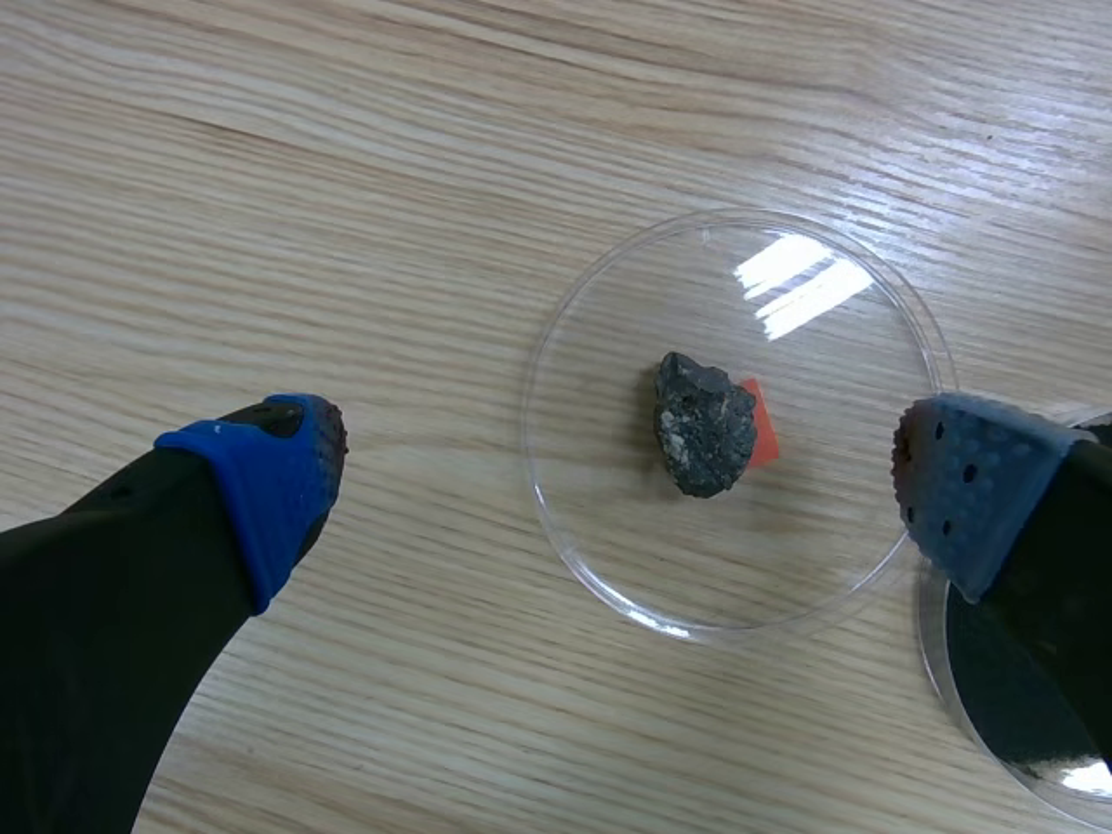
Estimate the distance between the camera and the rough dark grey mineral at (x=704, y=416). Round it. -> About 14 centimetres.
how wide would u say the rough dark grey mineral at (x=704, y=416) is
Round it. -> About 2 centimetres.
